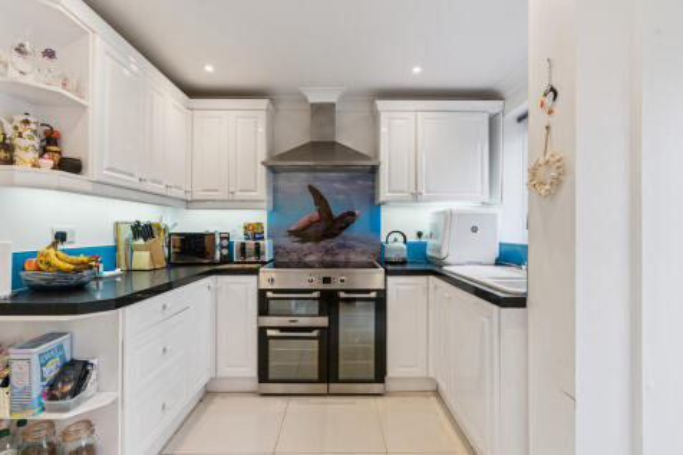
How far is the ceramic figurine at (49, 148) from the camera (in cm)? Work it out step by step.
Opposite edges: (52, 125), (52, 168)
Real size ~ 19.2 cm
Size in the image = 168 - 125 = 43 px
Focal length ~ 320 px
Distance = focal length * real size / size in the image = 320 * 19.2 / 43 = 142.9 cm
